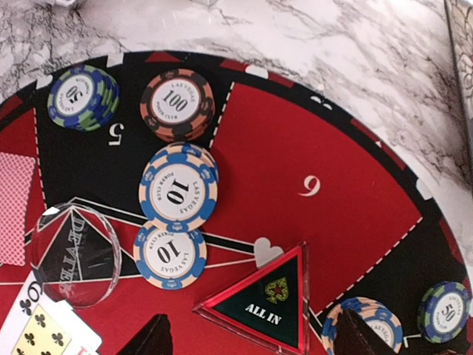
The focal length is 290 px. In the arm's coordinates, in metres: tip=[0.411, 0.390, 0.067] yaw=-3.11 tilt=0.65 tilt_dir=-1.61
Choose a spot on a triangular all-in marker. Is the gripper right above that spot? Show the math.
Triangular all-in marker: pixel (263, 308)
Going straight down, the gripper lands at: (249, 301)
Offset right in the image: about 0.007 m
Offset up in the image: about -0.004 m
Image right, in the arm's axes = (cos(yaw), sin(yaw)) = (cos(-3.11), sin(-3.11)) = (-1.000, -0.032)
Image up, in the arm's axes = (-sin(yaw), cos(yaw)) = (0.032, -1.000)
Move = offset right * image right + offset up * image up = 0.007 * (-1.000, -0.032) + (-0.004) * (0.032, -1.000) = (-0.007, 0.004) m
Goal = tip + move = (0.411, 0.390) + (-0.007, 0.004) = (0.404, 0.394) m
Distance to move = sqrt((-0.007)^2 + 0.004^2) = 0.008 m
Lined up (within 0.02 m)? 0.008 < 0.02, so yes
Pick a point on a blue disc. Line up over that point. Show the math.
Blue disc: pixel (170, 260)
Going straight down, the gripper lands at: (249, 301)
Offset right in the image: about -0.041 m
Offset up in the image: about 0.020 m
Image right, in the arm's axes = (cos(yaw), sin(yaw)) = (cos(-3.11), sin(-3.11)) = (-1.000, -0.032)
Image up, in the arm's axes = (-sin(yaw), cos(yaw)) = (0.032, -1.000)
Move = offset right * image right + offset up * image up = -0.041 * (-1.000, -0.032) + 0.020 * (0.032, -1.000) = (0.042, -0.019) m
Goal = tip + move = (0.411, 0.390) + (0.042, -0.019) = (0.453, 0.371) m
Distance to move = sqrt(0.042^2 + (-0.019)^2) = 0.046 m
Lined up to begin with (within 0.02 m)? 0.046 >= 0.02, so no
